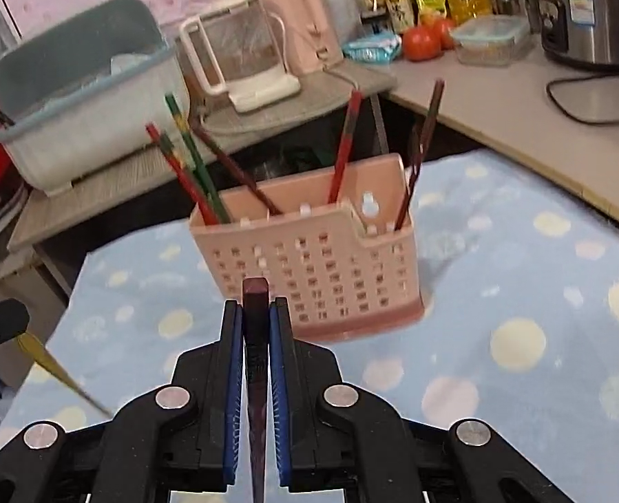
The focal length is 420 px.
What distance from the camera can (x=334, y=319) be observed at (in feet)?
1.319

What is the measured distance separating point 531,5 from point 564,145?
0.572m

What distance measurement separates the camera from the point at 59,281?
787 millimetres

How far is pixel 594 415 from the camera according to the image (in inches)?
10.60

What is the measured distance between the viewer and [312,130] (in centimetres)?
93.8

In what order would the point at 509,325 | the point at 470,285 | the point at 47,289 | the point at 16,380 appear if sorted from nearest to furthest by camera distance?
the point at 509,325
the point at 470,285
the point at 47,289
the point at 16,380

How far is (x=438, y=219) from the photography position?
0.514 meters

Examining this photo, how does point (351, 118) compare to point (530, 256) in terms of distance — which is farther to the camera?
point (530, 256)

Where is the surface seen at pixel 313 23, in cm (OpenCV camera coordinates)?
(1.9, -48.1, 81.5)

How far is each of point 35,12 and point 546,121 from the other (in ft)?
3.571

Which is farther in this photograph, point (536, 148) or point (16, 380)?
point (16, 380)

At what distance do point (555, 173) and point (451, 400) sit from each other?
12.66 inches

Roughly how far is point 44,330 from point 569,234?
1013 mm

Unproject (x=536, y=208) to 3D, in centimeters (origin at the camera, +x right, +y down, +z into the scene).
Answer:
(28.4, -4.7, 47.6)

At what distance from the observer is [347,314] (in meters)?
0.398

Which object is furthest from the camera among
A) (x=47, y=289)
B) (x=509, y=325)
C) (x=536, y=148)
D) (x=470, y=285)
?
(x=47, y=289)

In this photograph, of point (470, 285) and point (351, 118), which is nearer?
point (351, 118)

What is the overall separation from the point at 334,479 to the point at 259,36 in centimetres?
91.1

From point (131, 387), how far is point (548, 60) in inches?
36.37

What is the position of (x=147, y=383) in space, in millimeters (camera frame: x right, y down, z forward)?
(-169, 146, 421)

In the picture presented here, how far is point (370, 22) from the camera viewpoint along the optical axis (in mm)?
1007

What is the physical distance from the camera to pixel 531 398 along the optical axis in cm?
30.4

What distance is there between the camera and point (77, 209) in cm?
68.9
